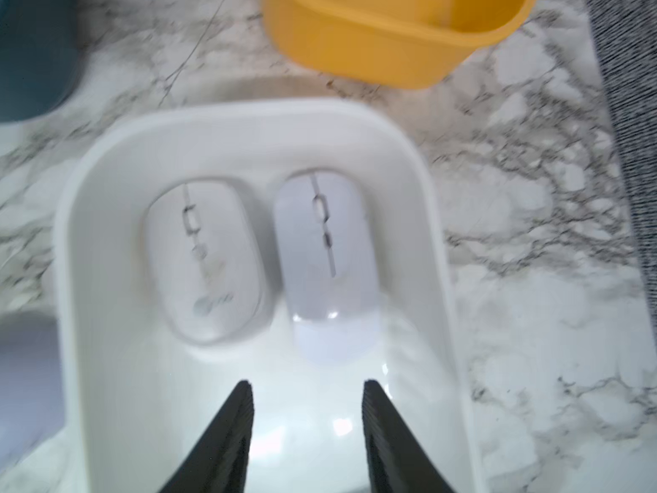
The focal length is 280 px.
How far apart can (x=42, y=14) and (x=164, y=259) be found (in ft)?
0.418

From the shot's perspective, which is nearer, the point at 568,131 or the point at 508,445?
the point at 508,445

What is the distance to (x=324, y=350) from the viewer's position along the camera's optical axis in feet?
0.568

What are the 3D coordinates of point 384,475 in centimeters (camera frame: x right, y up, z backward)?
(1.5, -5.7, -7.8)

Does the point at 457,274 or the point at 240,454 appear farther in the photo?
the point at 457,274

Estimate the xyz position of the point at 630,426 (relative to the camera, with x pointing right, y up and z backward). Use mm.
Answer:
(227, -126, -232)

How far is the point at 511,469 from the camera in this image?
0.679ft

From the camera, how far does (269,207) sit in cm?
18.4

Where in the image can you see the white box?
[257, 110]

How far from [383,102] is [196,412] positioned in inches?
9.03

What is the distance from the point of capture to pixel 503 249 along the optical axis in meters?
0.222

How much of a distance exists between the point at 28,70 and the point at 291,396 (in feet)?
0.698

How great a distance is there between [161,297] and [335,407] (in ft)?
0.401

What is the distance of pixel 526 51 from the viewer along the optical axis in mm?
242

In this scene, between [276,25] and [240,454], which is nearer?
[240,454]

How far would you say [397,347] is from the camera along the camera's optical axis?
0.189m

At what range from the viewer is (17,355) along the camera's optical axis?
0.490 feet

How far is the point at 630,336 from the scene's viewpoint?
24.2 centimetres
